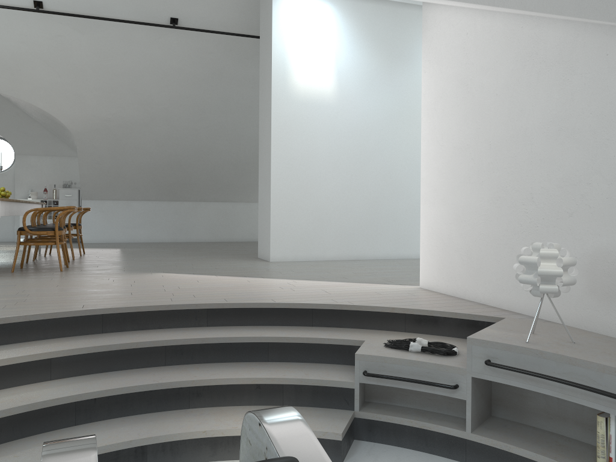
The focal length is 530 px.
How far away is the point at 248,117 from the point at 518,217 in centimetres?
728

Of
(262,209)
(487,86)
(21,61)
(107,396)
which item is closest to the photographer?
(107,396)

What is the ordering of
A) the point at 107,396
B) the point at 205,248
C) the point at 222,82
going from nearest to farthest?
the point at 107,396 < the point at 222,82 < the point at 205,248

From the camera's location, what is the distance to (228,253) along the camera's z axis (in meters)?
8.73

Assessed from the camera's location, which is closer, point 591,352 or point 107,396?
point 591,352

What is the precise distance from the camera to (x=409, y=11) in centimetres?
801

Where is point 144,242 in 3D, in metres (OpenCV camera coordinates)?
(-3.56, 0.60, 11.59)

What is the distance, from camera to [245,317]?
3970mm

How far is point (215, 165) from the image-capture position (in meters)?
11.1

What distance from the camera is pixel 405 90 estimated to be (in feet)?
26.2

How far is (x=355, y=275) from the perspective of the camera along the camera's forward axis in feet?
18.9

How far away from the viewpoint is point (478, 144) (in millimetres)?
4083

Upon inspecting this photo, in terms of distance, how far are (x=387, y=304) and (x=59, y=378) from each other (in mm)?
2236

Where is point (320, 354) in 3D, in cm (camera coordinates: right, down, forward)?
(8, 95, 361)

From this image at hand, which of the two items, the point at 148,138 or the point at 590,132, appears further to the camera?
the point at 148,138

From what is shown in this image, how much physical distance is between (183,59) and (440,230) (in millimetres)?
6006

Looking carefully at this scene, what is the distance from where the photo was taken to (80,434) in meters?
2.85

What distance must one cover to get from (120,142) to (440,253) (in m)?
7.46

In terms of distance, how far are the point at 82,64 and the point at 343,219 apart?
4.90m

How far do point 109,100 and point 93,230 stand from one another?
329cm

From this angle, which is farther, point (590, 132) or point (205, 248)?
point (205, 248)

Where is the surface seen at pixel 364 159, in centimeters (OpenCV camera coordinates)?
(82, -81, 777)

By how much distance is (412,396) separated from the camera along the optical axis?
129 inches
